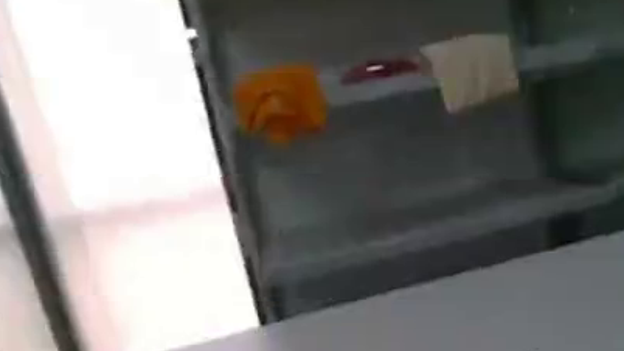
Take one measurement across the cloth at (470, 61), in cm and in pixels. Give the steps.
Actual span: about 15.0 cm
Edges: (463, 38), (484, 101)
Span in pixels = sqrt((484 - 463)^2 + (101 - 38)^2) = 66 px
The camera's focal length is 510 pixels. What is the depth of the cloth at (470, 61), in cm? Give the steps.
Depth = focal length * actual span / span in pixels = 510 * 15.0 / 66 = 115.9 cm
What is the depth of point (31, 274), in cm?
160.5
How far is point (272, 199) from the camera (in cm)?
149.1
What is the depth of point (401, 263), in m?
1.57
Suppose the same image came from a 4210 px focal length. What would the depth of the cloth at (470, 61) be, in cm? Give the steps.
Depth = focal length * actual span / span in pixels = 4210 * 15.0 / 66 = 956.8 cm
